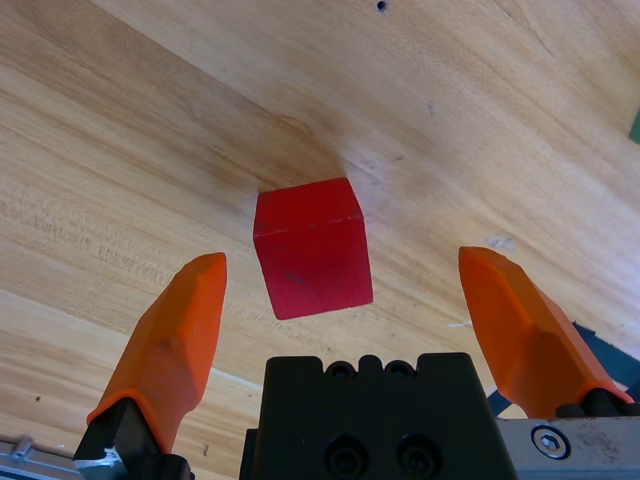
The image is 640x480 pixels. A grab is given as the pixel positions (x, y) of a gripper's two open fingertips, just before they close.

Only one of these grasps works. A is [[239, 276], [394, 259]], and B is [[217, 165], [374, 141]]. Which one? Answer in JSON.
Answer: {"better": "A", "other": "slips"}

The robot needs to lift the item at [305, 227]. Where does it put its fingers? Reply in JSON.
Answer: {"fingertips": [[242, 246], [382, 221]]}

